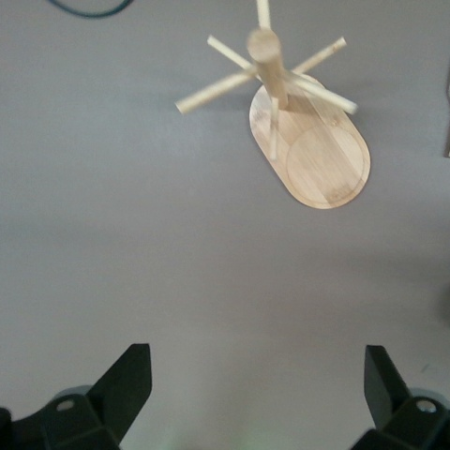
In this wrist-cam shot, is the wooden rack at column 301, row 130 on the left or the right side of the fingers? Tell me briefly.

Right, no doubt.

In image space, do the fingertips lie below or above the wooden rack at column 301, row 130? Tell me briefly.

The fingertips appear below the wooden rack at column 301, row 130 in the image.

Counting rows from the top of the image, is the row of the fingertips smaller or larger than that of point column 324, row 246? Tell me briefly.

The row number is larger for the fingertips.

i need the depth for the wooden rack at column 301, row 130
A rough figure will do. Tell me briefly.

It's roughly 0.55 m from the lens.

